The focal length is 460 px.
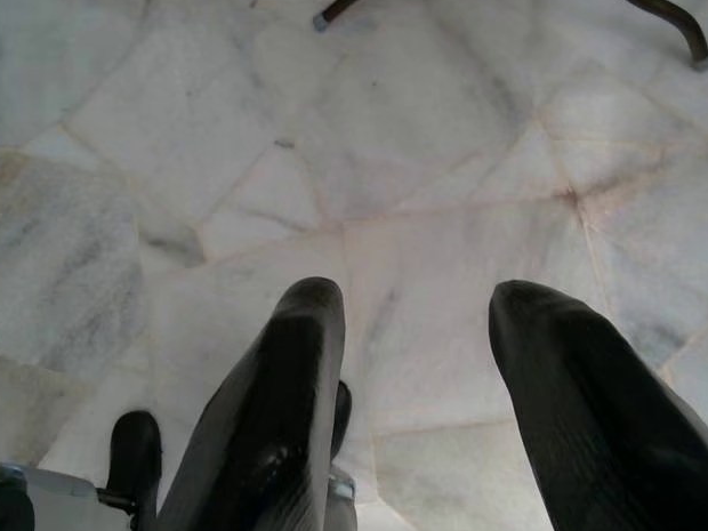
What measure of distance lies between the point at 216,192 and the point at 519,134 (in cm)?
49.2

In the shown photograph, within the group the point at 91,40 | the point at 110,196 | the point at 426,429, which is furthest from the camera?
the point at 91,40

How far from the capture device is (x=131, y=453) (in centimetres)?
63.0

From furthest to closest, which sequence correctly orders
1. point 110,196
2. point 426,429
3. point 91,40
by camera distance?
point 91,40 > point 110,196 > point 426,429

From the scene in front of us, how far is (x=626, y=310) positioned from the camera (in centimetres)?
67.9

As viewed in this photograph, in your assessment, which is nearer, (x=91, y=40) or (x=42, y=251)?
(x=42, y=251)

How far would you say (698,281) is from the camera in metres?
0.684

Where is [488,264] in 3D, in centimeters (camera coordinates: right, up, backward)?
(20.1, 0.1, -69.7)

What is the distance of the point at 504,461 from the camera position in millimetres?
643

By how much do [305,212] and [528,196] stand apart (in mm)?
346

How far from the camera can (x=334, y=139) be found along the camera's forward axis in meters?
0.748

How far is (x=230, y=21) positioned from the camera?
0.825 metres

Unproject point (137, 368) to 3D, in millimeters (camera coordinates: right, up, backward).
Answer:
(-323, -154, -685)

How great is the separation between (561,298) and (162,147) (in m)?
0.791

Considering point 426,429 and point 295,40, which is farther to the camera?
point 295,40

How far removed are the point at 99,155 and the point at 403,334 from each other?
0.583 m

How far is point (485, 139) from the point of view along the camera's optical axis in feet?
2.418

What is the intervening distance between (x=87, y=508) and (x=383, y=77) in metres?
0.711

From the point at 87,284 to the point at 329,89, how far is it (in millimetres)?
499

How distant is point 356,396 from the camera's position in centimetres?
66.8

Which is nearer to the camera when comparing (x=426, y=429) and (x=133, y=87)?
(x=426, y=429)

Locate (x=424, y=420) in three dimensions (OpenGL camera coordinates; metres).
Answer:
(0.099, -0.221, -0.658)

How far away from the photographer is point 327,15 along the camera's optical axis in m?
0.777
